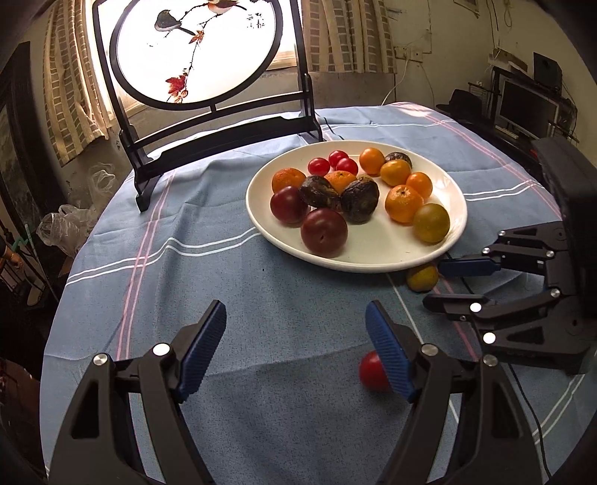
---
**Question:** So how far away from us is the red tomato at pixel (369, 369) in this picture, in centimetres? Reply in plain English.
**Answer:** In camera coordinates, the red tomato at pixel (369, 369) has a depth of 12.3 centimetres.

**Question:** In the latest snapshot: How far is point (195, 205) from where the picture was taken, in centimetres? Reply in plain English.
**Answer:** Point (195, 205) lies at roughly 30.0 centimetres from the camera.

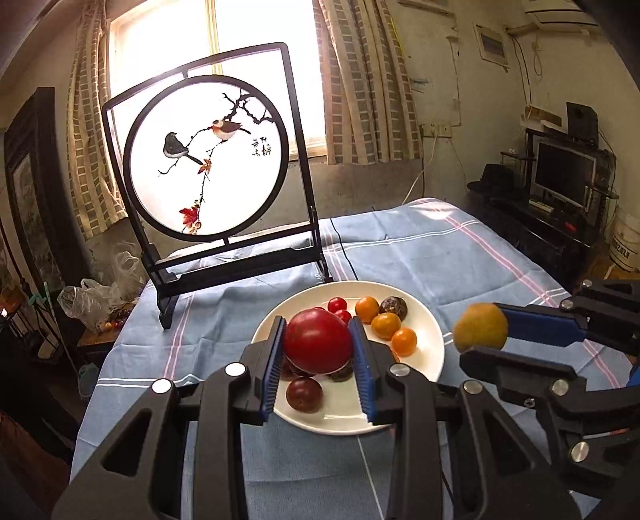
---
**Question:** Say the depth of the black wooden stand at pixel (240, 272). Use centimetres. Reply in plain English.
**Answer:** From the viewpoint of this photo, the black wooden stand at pixel (240, 272) is 47.5 centimetres away.

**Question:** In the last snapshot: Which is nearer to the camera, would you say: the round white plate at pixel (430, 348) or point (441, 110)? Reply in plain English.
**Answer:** The nearer to the camera, of the round white plate at pixel (430, 348) and point (441, 110), is the round white plate at pixel (430, 348).

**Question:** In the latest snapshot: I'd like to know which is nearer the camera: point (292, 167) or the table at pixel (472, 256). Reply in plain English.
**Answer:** Looking at point (292, 167) and the table at pixel (472, 256), what sits nearer the lens is the table at pixel (472, 256).

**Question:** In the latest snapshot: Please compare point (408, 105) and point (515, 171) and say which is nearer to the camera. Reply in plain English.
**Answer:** Between point (408, 105) and point (515, 171), the one that comes first in depth is point (408, 105).

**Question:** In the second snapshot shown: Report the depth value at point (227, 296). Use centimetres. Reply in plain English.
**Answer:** Point (227, 296) appears at a camera distance of 46.2 centimetres.

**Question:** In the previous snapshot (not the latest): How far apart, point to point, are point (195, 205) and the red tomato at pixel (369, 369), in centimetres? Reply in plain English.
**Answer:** The straight-line distance between point (195, 205) and the red tomato at pixel (369, 369) is 29.1 centimetres.

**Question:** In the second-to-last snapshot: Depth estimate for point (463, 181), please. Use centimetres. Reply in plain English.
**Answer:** The camera sees point (463, 181) at a depth of 28.9 centimetres.

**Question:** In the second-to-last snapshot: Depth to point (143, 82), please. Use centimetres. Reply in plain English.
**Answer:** Looking through the camera, point (143, 82) is about 24.4 centimetres away.

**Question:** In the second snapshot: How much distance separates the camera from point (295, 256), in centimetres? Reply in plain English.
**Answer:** The camera is separated from point (295, 256) by 48.6 centimetres.

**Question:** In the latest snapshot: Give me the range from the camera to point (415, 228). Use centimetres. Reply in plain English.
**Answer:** The image puts point (415, 228) at a depth of 60.8 centimetres.

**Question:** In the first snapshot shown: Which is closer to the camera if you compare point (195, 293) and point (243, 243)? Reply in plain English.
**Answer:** Weighing point (195, 293) against point (243, 243) for camera distance, the nearer is point (195, 293).

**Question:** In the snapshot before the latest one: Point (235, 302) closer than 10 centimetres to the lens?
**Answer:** no

